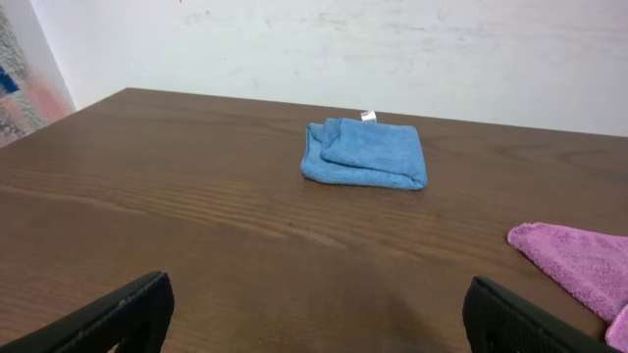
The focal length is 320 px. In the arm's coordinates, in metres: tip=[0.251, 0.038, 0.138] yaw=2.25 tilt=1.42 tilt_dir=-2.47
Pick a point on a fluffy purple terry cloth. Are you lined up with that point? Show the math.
Fluffy purple terry cloth: pixel (581, 256)
Going straight down, the gripper lands: below the image
Offset right in the image ≈ 0.266 m
Offset up in the image ≈ 0.153 m
Image right, in the arm's axes = (cos(yaw), sin(yaw)) = (cos(2.25), sin(2.25)) = (-0.628, 0.778)
Image up, in the arm's axes = (-sin(yaw), cos(yaw)) = (-0.778, -0.628)
Move = offset right × image right + offset up × image up = 0.266 × (-0.628, 0.778) + 0.153 × (-0.778, -0.628) = (-0.286, 0.111) m
Goal = tip + move = (0.251, 0.038) + (-0.286, 0.111) = (-0.035, 0.149) m
Length of the move = √((-0.286)² + 0.111²) = 0.307 m
Lined up (within 0.02 m)? 0.307 ≥ 0.02, so no
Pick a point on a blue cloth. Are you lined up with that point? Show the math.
Blue cloth: pixel (360, 153)
Going straight down, the gripper lands: below the image
Offset right in the image ≈ 0.060 m
Offset up in the image ≈ 0.302 m
Image right, in the arm's axes = (cos(yaw), sin(yaw)) = (cos(2.25), sin(2.25)) = (-0.628, 0.778)
Image up, in the arm's axes = (-sin(yaw), cos(yaw)) = (-0.778, -0.628)
Move = offset right × image right + offset up × image up = 0.060 × (-0.628, 0.778) + 0.302 × (-0.778, -0.628) = (-0.273, -0.143) m
Goal = tip + move = (0.251, 0.038) + (-0.273, -0.143) = (-0.022, -0.105) m
Length of the move = √((-0.273)² + (-0.143)²) = 0.308 m
Lined up (within 0.02 m)? 0.308 ≥ 0.02, so no
